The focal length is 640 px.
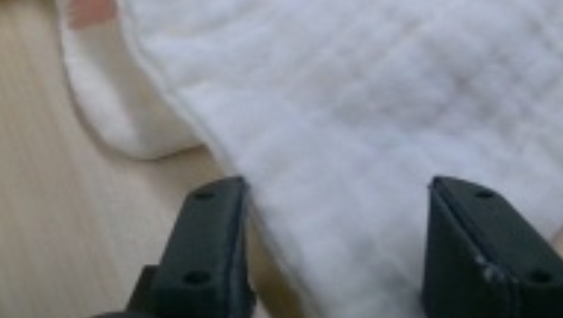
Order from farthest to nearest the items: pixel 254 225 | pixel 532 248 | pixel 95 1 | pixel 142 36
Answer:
1. pixel 95 1
2. pixel 142 36
3. pixel 254 225
4. pixel 532 248

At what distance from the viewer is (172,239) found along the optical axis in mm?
79

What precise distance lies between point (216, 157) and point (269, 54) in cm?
2.6

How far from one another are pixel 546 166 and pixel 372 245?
0.04 metres

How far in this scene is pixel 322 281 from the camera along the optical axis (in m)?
0.09

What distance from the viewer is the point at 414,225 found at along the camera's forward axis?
0.311 ft

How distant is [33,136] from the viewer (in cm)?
12.7

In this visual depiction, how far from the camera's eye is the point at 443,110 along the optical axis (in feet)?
0.37

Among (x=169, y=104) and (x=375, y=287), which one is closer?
(x=375, y=287)

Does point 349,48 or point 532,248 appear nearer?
point 532,248

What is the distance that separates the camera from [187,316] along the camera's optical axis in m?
0.07

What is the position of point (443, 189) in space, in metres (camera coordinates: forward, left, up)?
(0.086, -0.022, -0.004)

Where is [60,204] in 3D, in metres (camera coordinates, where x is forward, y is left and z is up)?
(0.119, 0.041, -0.009)

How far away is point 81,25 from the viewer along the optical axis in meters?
0.14

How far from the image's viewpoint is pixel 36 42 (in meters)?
0.14

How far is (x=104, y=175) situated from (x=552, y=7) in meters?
0.09

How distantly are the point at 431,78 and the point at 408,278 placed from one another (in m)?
0.04

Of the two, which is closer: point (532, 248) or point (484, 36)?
point (532, 248)

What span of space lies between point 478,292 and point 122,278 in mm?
63

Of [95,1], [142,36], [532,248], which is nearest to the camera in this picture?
[532,248]

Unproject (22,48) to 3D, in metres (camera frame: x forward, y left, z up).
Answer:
(0.140, 0.056, 0.024)

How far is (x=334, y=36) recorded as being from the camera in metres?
0.12

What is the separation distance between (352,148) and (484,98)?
0.03 meters
